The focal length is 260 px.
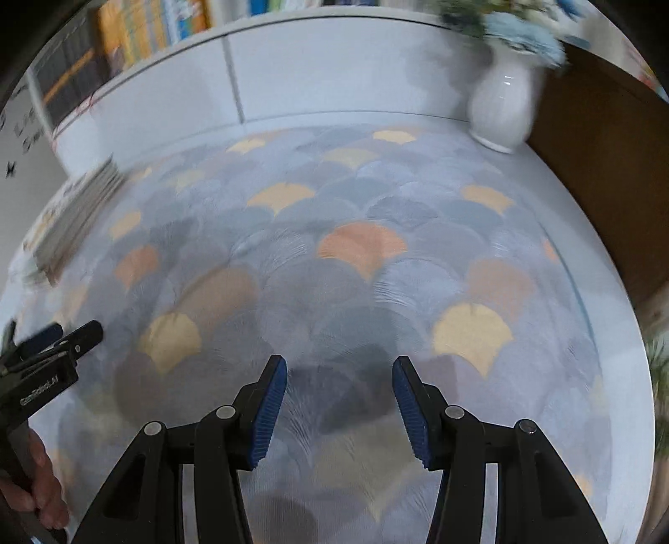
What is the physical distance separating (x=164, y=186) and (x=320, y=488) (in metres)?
0.35

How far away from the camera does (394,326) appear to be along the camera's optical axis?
0.15 meters

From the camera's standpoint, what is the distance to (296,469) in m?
0.11

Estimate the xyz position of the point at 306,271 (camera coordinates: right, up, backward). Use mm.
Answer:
(-21, 14, -173)

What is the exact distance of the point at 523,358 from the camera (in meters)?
0.13

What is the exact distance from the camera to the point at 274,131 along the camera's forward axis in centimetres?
31.0

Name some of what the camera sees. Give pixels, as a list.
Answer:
- shelved books (167, 21)

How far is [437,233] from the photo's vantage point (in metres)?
0.19

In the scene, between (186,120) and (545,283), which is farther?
(186,120)

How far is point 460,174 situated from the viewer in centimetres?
23.9

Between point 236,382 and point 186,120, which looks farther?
point 186,120

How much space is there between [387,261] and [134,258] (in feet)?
0.75

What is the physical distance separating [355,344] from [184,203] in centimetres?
22.7

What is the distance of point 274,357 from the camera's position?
0.390 ft

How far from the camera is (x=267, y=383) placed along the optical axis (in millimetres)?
96

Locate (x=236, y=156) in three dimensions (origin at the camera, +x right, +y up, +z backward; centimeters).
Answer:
(-12.6, 17.0, -27.4)

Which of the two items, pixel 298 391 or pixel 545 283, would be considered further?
pixel 545 283

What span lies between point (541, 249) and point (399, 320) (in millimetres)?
164
